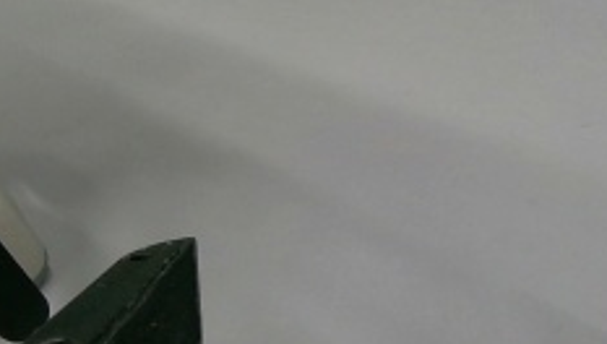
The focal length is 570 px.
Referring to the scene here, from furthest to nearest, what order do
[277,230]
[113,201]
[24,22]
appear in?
[24,22], [113,201], [277,230]

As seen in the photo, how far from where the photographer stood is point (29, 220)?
0.245 meters

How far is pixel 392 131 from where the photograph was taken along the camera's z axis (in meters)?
0.252

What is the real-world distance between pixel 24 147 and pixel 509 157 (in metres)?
0.232

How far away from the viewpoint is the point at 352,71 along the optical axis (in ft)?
0.993

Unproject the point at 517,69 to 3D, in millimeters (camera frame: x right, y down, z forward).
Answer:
(106, -51, 278)

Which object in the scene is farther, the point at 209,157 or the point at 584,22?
the point at 584,22

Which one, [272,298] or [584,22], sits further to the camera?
[584,22]

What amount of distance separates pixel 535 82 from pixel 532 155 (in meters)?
0.059

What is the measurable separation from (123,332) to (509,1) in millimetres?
334

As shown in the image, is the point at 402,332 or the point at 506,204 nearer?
the point at 402,332

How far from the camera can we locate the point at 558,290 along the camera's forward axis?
16.6 cm

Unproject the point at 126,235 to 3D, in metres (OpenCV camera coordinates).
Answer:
(-0.068, 0.025, 0.226)

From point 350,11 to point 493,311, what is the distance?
0.252 metres

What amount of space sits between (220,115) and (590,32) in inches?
7.86

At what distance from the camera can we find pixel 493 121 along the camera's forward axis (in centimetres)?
24.4

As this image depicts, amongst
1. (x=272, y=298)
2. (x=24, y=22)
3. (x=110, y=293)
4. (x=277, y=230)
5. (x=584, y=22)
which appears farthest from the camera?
(x=24, y=22)

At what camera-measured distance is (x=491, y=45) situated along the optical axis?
0.992 ft

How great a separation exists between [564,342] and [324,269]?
80 mm

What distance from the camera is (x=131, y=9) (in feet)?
1.448

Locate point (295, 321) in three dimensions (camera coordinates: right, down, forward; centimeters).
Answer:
(-0.2, 4.7, 17.5)

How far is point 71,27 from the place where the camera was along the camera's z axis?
427 millimetres

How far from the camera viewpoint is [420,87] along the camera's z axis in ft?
0.916
